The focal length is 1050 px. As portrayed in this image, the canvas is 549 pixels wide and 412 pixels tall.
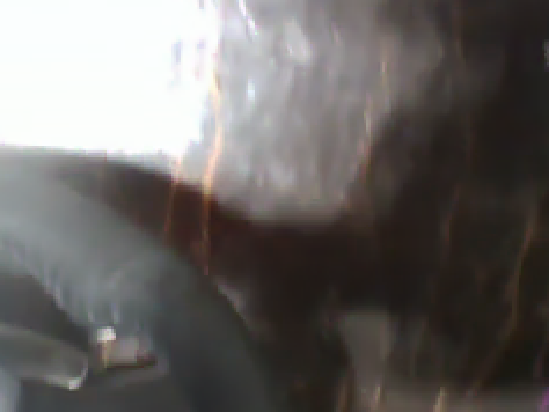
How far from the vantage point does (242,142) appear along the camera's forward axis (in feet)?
1.45

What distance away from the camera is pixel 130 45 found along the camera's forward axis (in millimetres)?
432

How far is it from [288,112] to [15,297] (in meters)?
0.15

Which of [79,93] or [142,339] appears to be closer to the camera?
[142,339]

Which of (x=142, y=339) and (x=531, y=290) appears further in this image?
(x=531, y=290)

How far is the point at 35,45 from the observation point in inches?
16.89

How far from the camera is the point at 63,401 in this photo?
1.040 feet

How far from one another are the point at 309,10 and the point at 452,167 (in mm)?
88

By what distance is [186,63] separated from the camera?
1.428 ft

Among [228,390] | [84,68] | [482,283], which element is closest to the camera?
[228,390]

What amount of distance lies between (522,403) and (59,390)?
232mm

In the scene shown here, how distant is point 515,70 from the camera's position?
44.6 centimetres

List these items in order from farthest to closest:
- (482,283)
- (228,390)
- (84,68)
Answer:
(482,283)
(84,68)
(228,390)

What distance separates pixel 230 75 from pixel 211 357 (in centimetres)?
16.0

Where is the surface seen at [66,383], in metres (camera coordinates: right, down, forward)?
(-0.068, 0.058, 0.336)

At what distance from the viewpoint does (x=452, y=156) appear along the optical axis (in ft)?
1.48

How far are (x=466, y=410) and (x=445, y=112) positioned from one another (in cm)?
13.1

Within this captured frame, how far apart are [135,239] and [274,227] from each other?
0.12 metres

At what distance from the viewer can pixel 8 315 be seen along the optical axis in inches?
13.99

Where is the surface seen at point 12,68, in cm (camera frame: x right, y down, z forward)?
(-10.8, -5.8, 43.0)

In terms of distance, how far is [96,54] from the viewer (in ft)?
1.42

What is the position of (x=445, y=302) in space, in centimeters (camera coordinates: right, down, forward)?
(7.2, 4.1, 46.2)

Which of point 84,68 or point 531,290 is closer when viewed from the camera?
point 84,68
